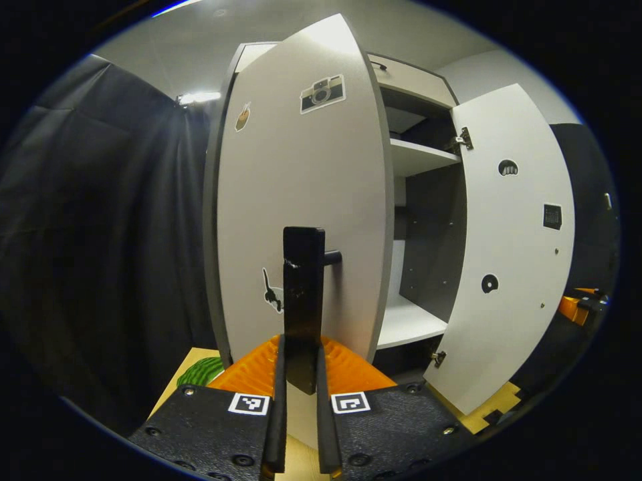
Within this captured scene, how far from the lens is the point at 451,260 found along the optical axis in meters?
0.457

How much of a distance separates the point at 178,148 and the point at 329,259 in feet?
4.014

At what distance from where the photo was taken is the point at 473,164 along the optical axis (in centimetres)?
35.0

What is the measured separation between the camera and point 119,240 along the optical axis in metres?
0.486

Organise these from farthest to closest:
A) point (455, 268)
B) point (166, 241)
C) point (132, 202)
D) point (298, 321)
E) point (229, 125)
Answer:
point (166, 241), point (132, 202), point (455, 268), point (229, 125), point (298, 321)

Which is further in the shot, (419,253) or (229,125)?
(419,253)

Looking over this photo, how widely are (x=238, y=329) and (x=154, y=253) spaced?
74.5 centimetres

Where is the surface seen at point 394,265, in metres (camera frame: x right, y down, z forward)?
(0.246, 0.093, 0.682)

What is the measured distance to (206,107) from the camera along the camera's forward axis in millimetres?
904

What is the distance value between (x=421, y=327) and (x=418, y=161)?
0.460 meters

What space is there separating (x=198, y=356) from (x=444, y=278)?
0.904m

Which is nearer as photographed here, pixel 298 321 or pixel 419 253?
pixel 298 321

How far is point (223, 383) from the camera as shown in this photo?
0.237 feet

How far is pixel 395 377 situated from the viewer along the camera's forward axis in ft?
1.512

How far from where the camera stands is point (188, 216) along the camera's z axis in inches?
36.35

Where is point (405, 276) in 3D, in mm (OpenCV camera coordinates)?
(284, 133, 665)

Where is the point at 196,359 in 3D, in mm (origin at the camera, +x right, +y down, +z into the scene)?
(-461, 520, 591)

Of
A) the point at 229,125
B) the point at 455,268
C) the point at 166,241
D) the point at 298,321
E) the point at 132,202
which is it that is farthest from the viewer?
the point at 166,241

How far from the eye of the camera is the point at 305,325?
11.6 cm

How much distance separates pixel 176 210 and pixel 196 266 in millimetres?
347

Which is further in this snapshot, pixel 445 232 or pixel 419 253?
pixel 419 253

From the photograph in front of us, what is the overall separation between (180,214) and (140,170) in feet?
1.218

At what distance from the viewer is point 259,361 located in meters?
0.099
